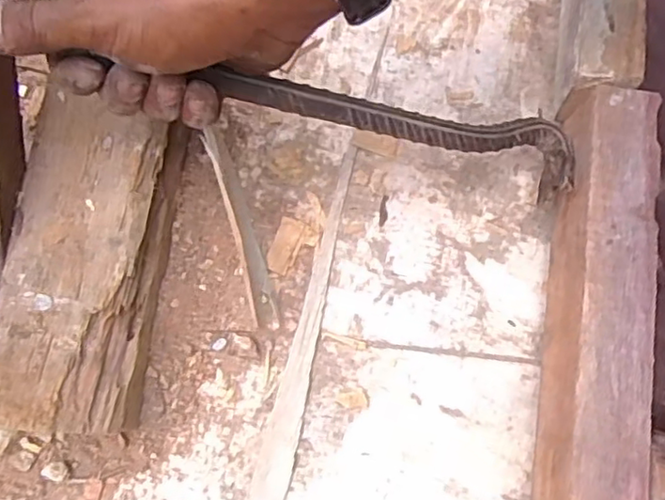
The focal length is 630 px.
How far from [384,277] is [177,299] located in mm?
129

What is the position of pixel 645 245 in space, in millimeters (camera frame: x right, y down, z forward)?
(163, -2, 329)

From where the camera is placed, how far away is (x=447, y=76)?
434 mm

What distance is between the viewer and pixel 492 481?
1.220 feet

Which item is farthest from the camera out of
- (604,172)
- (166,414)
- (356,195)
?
(356,195)

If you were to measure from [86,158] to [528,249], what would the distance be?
27.4 centimetres

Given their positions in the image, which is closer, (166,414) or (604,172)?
(604,172)

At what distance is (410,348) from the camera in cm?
39.1

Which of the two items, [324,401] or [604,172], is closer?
[604,172]

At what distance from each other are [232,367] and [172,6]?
217 mm

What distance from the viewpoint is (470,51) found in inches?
17.32

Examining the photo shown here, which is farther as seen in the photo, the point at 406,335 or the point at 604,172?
the point at 406,335

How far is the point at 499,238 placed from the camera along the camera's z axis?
408mm

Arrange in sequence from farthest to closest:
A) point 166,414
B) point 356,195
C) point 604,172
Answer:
1. point 356,195
2. point 166,414
3. point 604,172

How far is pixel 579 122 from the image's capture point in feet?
1.199

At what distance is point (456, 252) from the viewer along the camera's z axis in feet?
1.328

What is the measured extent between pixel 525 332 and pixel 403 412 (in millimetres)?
92

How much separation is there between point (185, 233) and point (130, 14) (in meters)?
0.170

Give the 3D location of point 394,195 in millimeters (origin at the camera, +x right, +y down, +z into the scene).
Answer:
(41, -36, 413)

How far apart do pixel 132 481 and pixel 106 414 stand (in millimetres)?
54

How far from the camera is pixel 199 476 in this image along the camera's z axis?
36.9 centimetres

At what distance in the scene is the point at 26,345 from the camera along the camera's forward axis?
0.331 metres

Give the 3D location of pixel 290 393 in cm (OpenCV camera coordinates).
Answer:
(-2.5, 8.6, 38.1)
